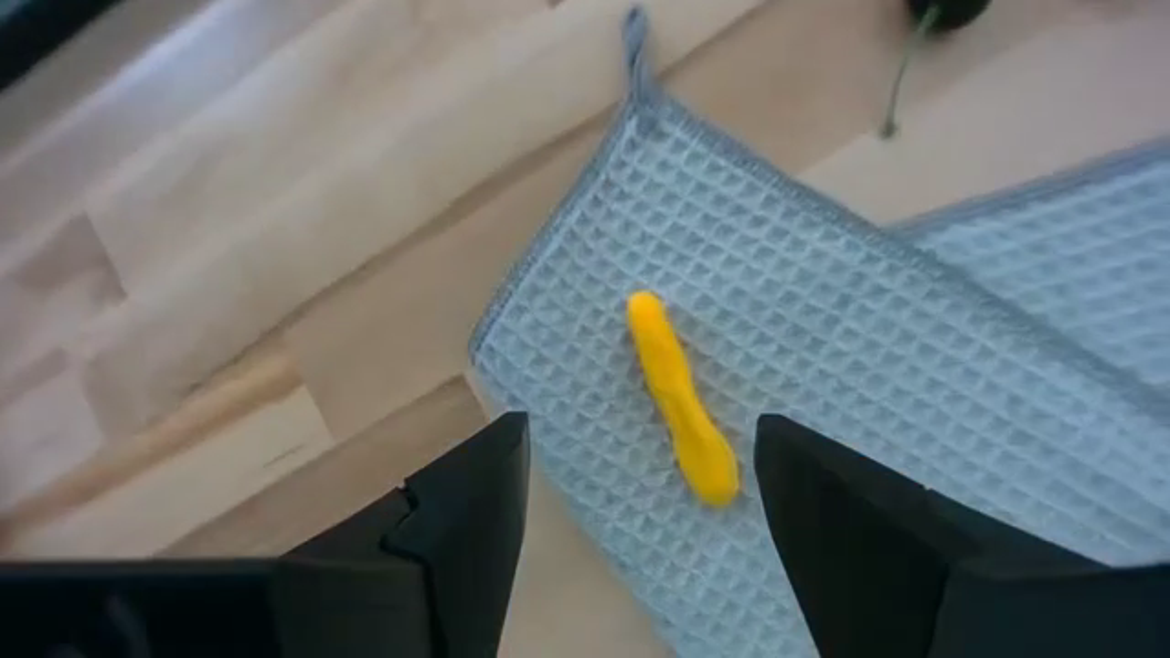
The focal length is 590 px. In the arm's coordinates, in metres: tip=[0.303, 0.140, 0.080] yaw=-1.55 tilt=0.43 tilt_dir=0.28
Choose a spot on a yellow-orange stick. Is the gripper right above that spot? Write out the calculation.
Yellow-orange stick: at (680, 397)
Going straight down, the gripper lands at: (655, 404)
Offset right in the image: about 0.009 m
Offset up in the image: about 0.003 m
Image right, in the arm's axes = (cos(yaw), sin(yaw)) = (cos(-1.55), sin(-1.55)) = (0.021, -1.000)
Image up, in the arm's axes = (-sin(yaw), cos(yaw)) = (1.000, 0.021)
Move = offset right * image right + offset up * image up = 0.009 * (0.021, -1.000) + 0.003 * (1.000, 0.021) = (0.003, -0.009) m
Goal = tip + move = (0.303, 0.140) + (0.003, -0.009) = (0.306, 0.131) m
Distance to move = sqrt(0.003^2 + (-0.009)^2) = 0.009 m
Lined up (within 0.02 m)? 0.009 < 0.02, so yes
